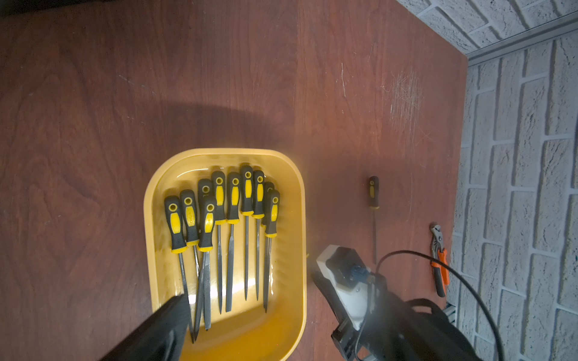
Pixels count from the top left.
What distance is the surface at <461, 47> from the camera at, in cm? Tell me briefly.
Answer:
Seen from the camera, the surface at <461, 47> lies at a depth of 59.5 centimetres.
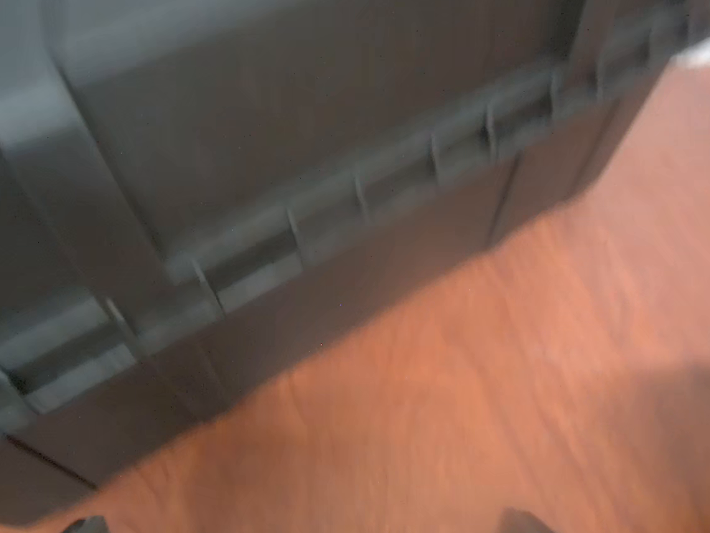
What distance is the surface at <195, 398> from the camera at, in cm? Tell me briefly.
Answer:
Seen from the camera, the surface at <195, 398> lies at a depth of 17.8 centimetres.
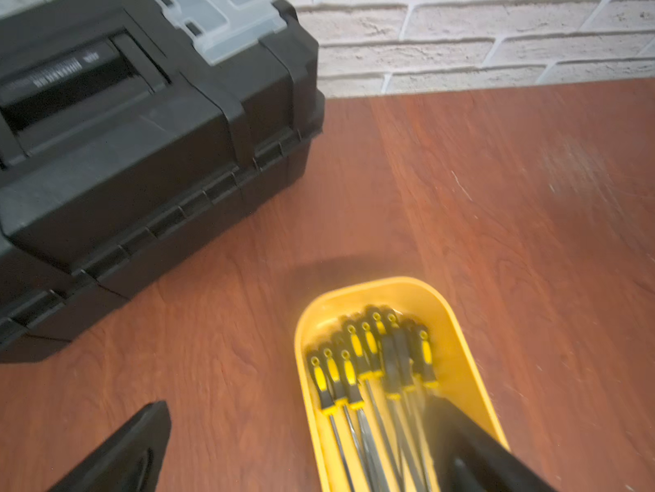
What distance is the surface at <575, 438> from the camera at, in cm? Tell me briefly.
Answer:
Seen from the camera, the surface at <575, 438> lies at a depth of 33.0 centimetres.
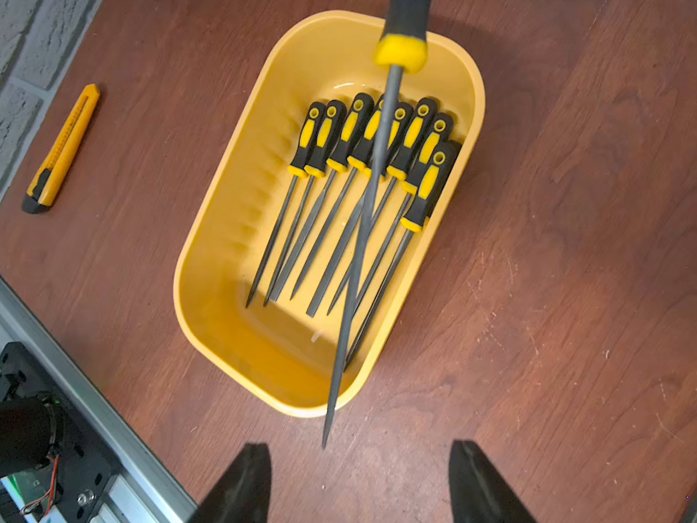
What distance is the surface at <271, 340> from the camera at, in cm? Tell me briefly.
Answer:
Seen from the camera, the surface at <271, 340> lies at a depth of 31.2 centimetres.
